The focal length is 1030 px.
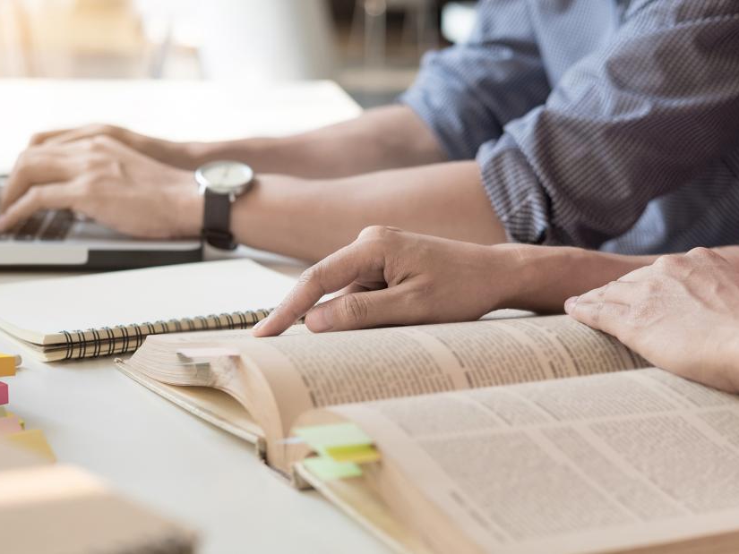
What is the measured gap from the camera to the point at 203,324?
73 centimetres

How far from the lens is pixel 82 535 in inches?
13.7

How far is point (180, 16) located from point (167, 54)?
0.24m

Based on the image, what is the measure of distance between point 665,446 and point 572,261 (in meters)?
0.31

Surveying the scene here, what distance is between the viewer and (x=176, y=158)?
1171 millimetres

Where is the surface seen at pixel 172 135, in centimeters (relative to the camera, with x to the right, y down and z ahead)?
(-29, -21, 151)

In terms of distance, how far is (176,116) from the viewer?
1650mm

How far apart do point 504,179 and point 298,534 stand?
0.58 meters

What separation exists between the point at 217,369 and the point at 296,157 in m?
0.71

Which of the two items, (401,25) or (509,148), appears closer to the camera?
(509,148)

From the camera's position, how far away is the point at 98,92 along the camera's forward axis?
1.84m

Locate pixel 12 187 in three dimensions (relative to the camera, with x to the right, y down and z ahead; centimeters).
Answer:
(-36, -9, 103)

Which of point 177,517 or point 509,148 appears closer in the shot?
point 177,517

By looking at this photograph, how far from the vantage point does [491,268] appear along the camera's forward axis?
2.44ft

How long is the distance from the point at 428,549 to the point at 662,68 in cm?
67

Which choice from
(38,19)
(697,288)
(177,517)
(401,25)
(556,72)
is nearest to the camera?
(177,517)

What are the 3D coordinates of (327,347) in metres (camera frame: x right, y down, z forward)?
(-0.02, 0.04, 0.58)

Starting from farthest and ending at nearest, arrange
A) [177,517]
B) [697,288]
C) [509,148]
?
[509,148] → [697,288] → [177,517]

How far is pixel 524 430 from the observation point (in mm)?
484

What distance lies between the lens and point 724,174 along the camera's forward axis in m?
1.09

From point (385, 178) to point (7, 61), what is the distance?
4118 mm

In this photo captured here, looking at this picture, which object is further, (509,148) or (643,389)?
(509,148)

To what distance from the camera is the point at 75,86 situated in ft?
6.16
